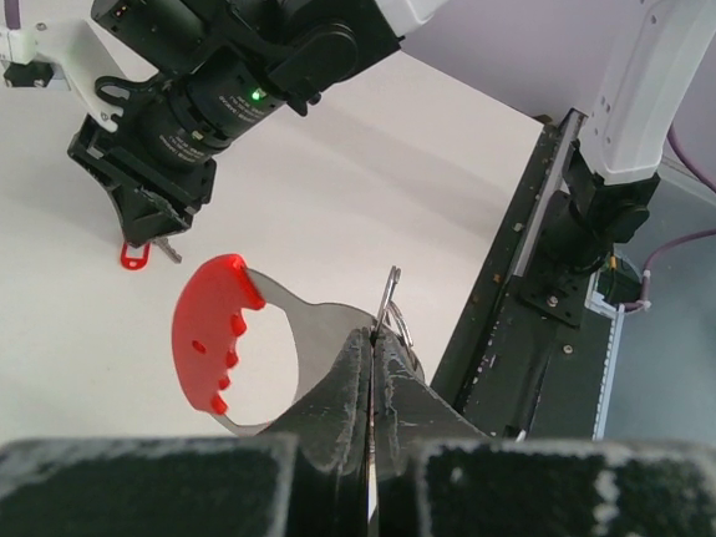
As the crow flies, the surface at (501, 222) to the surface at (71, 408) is 471 mm.
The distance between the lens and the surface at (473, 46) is 807 mm.
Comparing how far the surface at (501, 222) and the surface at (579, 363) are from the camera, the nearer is the surface at (579, 363).
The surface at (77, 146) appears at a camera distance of 371 mm.
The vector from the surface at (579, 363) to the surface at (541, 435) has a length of 98 mm.
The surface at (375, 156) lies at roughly 642 mm from the camera.
